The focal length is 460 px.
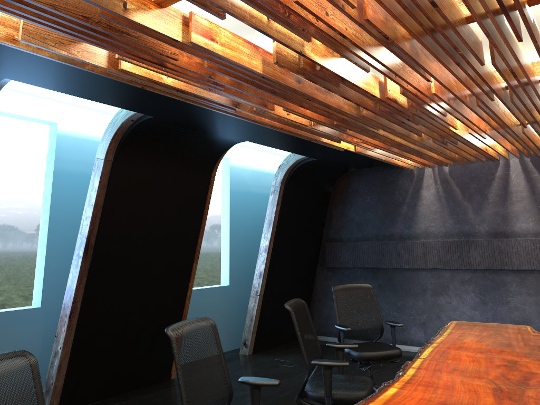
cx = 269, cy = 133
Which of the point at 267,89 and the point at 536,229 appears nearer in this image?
the point at 267,89

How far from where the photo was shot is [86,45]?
308 cm

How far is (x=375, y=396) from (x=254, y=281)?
16.3 ft

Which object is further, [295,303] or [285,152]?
[285,152]

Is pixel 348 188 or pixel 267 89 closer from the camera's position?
pixel 267 89

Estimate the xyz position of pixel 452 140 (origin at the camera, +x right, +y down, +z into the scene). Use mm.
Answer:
(2228, 84, 5654)

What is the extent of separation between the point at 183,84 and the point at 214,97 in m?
0.36

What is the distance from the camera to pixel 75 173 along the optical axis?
6028mm

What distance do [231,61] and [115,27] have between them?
30.8 inches

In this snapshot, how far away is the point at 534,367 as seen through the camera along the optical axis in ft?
10.9

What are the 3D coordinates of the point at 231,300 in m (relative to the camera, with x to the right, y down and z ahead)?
(-0.67, 2.89, 7.97)

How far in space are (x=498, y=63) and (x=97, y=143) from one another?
16.6ft

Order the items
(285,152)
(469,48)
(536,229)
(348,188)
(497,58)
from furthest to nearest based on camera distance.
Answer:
(285,152) → (348,188) → (536,229) → (497,58) → (469,48)

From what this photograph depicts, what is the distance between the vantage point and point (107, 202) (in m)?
5.10

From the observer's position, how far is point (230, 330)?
25.8 feet

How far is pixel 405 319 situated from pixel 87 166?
556cm

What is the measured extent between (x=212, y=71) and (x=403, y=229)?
5.67 meters

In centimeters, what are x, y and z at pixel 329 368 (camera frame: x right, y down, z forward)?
(47, 184, 361)

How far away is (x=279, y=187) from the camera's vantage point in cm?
763

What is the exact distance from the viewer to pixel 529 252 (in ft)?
22.1

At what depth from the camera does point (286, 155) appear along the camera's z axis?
386 inches

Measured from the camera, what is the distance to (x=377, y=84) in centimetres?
398

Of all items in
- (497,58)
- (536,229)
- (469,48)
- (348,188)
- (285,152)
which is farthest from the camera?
(285,152)
